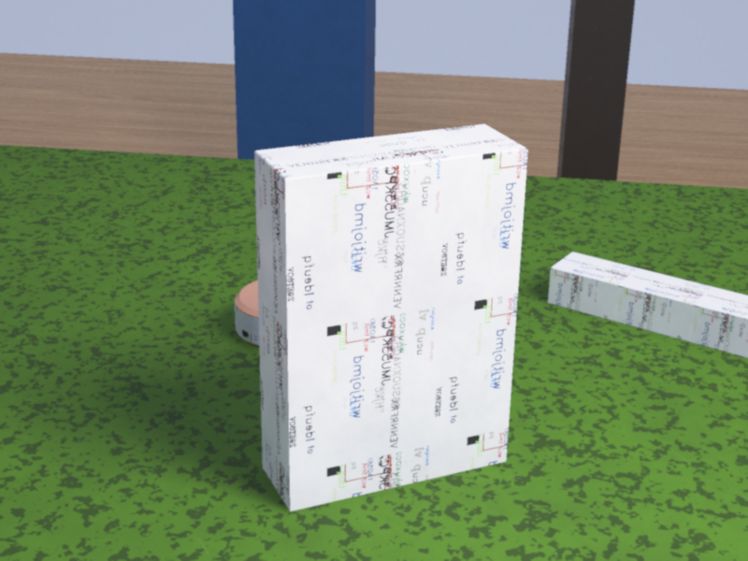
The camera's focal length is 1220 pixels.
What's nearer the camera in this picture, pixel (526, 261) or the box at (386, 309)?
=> The box at (386, 309).
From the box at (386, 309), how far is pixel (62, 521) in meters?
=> 0.26 m.
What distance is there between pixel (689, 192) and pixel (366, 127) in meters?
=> 2.28 m.
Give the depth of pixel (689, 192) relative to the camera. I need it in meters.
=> 1.42 m.
